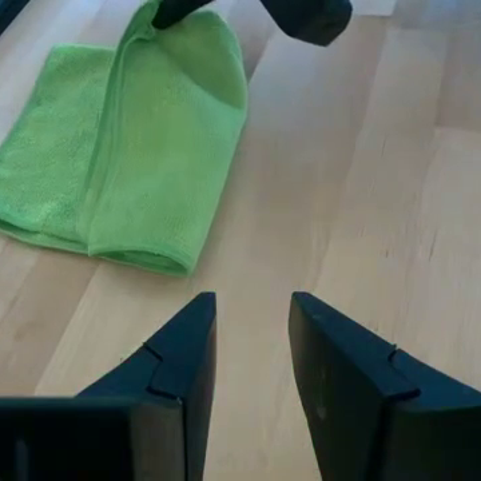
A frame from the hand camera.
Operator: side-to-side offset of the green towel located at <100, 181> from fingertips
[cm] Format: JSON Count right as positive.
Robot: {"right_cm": -8.9}
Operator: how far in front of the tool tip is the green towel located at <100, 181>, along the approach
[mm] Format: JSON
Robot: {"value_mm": 210}
